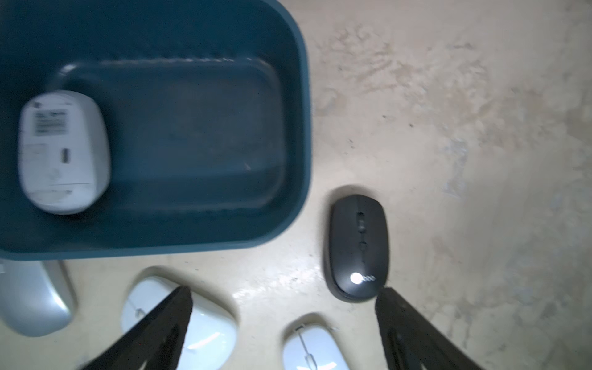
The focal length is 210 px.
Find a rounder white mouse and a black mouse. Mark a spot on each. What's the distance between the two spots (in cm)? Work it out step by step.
Rounder white mouse: pixel (64, 158), depth: about 15.6 cm
Black mouse: pixel (356, 251), depth: about 18.5 cm
Offset in the image plane: about 24.1 cm
Depth offset = 18.5 - 15.6 = 2.9 cm
Straight-line distance = sqrt(offset in the image plane^2 + depth offset^2) = sqrt(24.1^2 + 2.9^2) = 24.3 cm
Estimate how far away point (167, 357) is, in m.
0.079
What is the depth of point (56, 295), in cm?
19.0
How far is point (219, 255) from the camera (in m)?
0.200
